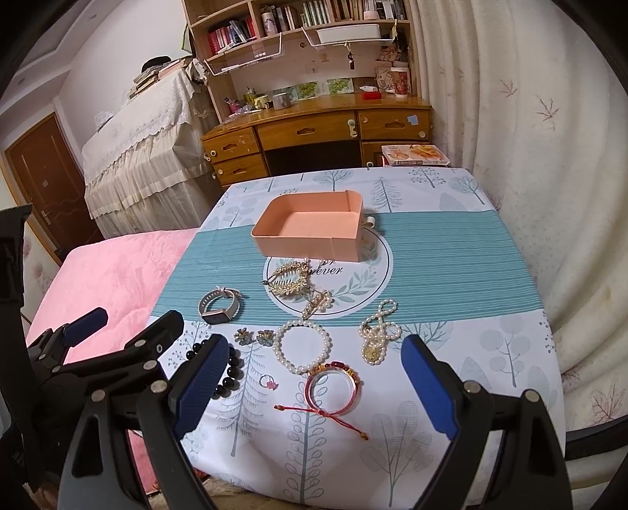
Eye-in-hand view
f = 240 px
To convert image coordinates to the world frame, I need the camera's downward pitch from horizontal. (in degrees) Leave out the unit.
44
